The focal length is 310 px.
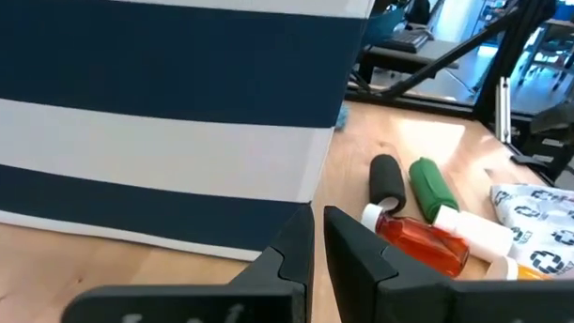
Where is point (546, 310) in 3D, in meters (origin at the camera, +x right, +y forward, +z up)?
(0.031, 0.035, -0.018)

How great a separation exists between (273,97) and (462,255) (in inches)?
9.86

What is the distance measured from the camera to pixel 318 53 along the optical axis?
14.6 cm

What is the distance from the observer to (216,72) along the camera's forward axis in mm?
157

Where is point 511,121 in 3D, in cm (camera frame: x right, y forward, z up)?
(53.6, 71.8, 9.5)

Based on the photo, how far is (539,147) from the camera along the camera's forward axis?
714mm

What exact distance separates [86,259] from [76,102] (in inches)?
6.68

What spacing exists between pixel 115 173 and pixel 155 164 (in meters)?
0.037

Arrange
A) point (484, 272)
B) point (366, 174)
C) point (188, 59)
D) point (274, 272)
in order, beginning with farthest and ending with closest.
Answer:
1. point (366, 174)
2. point (484, 272)
3. point (188, 59)
4. point (274, 272)

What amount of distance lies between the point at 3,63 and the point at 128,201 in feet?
0.386

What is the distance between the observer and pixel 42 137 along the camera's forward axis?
20.3 cm

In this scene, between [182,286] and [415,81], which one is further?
[415,81]

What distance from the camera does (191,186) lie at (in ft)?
0.721

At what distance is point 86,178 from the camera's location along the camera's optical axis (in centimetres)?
22.7

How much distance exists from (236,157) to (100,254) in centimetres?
19.2

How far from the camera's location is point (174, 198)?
0.232 m

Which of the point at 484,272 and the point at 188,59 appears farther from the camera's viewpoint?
the point at 484,272

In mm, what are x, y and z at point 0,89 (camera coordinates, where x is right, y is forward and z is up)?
(-173, 182, 43)

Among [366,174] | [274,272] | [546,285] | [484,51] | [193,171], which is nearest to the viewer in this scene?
[546,285]

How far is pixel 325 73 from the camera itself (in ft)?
0.497

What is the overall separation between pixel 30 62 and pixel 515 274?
0.371 m

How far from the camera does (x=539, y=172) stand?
52.2cm

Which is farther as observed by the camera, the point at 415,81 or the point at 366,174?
the point at 415,81
